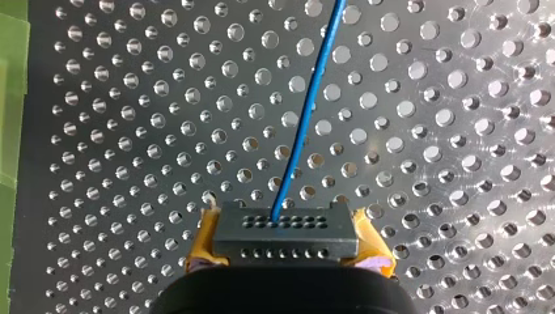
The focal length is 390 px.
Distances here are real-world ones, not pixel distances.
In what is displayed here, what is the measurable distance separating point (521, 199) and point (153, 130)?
0.214 metres

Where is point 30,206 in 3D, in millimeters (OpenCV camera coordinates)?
(-176, 27, 280)

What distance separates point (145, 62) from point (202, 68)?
0.036m

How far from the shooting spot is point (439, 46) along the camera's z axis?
200mm

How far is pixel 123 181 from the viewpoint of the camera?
0.851ft

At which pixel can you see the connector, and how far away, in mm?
(286, 229), 123 mm

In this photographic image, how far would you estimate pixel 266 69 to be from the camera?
222mm

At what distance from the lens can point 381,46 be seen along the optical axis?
0.676 ft

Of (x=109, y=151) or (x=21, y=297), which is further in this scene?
(x=21, y=297)

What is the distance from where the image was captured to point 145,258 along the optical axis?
27.1cm

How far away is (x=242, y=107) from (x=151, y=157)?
2.74 inches

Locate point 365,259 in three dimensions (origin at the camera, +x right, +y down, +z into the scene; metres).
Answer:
(0.026, 0.028, 0.120)

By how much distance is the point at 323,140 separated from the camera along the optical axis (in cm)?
22.5

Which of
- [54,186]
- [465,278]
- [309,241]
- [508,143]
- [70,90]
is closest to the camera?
[309,241]

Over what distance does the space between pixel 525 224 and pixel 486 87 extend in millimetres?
78

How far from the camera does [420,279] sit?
23.3cm

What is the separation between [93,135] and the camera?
0.837 feet

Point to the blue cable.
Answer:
(308,111)
